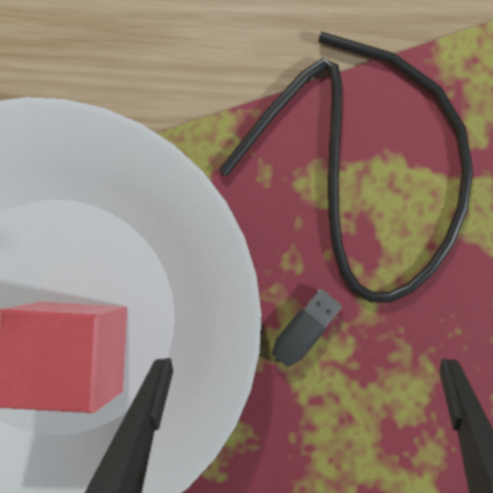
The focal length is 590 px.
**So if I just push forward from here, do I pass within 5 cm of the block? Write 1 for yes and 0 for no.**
0

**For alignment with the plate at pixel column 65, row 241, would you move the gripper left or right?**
Left.

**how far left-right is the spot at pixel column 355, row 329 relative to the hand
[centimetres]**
2.0 cm to the right.

